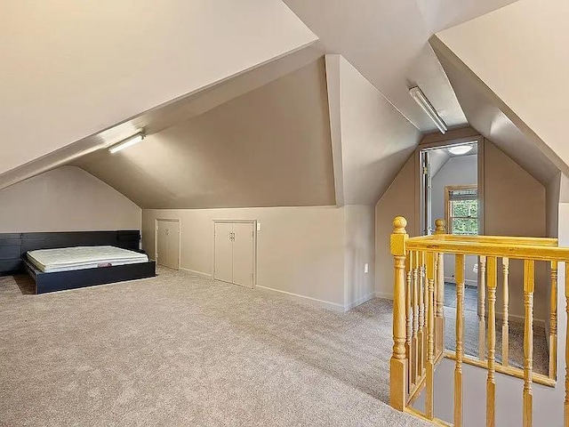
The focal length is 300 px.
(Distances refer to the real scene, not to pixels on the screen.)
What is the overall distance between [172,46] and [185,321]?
8.96 ft

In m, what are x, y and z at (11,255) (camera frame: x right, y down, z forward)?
(-5.22, 0.81, 5.72)

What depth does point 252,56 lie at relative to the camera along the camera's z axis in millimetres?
1816

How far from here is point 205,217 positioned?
18.5 ft

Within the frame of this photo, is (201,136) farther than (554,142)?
Yes

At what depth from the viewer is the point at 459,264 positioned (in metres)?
1.86

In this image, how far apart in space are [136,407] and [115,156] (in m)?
4.46

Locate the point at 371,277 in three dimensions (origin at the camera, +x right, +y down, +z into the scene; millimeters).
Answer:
(1285, 943, 4441)

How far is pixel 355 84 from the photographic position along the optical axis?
2592 millimetres

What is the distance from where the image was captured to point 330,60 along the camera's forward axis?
231cm

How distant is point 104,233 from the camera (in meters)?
6.81

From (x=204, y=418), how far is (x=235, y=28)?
223 cm

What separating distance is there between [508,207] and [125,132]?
15.3 ft

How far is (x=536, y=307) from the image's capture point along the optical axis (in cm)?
334

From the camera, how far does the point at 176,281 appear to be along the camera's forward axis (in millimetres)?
5227

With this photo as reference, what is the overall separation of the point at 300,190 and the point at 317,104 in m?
1.36

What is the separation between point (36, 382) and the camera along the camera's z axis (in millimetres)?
2070

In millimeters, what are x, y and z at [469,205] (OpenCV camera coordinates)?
(3781, -172, 6109)

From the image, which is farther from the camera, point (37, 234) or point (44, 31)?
point (37, 234)

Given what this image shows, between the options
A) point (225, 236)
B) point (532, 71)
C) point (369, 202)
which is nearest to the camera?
point (532, 71)

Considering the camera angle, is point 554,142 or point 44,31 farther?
point 554,142

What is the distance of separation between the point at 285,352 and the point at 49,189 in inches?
249

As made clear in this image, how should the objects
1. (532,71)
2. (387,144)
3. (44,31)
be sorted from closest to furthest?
(44,31), (532,71), (387,144)
